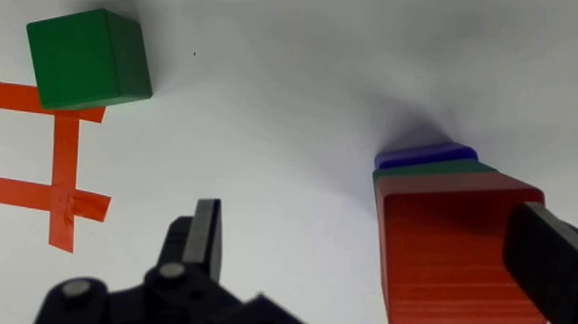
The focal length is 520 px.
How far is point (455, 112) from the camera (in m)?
0.310
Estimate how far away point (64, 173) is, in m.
0.355
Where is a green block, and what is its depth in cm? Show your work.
Pixel: (85, 43)
Opposite edges: (34, 70), (144, 50)
Apparent size = √((144 - 34)² + (70 - 50)²) = 112 px
Real size ≈ 6.5 cm
Distance = focal length · real size / apparent size = 520 · 6.5 / 112 = 30.2 cm
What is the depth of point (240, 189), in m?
0.336
